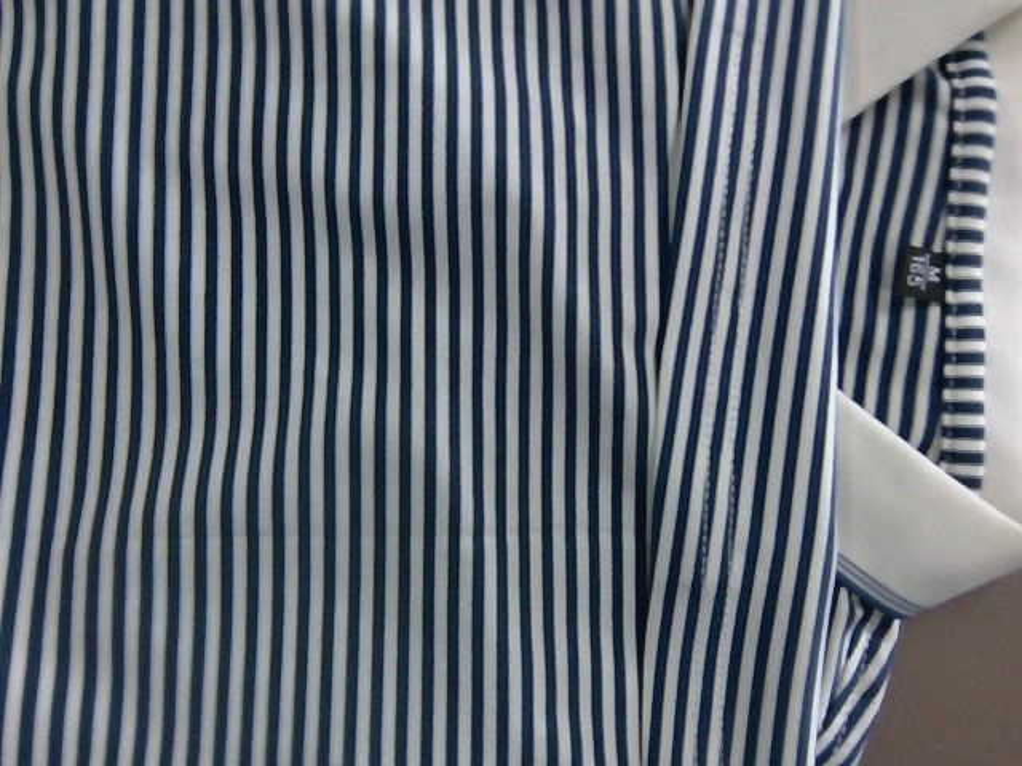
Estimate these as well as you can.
<question>Ignore everything else; how wide is the black tag at (920, 267)?</question>
<answer>Somewhere near 1.3 centimetres.</answer>
<question>For the log: distance between the black tag at (920, 267) and the shirt at (438, 327)?</question>
<answer>Roughly 13.2 centimetres.</answer>
<question>Checking: how far is the shirt at (438, 327) from my camera right now?</question>
<answer>I'd estimate 19.1 centimetres.</answer>
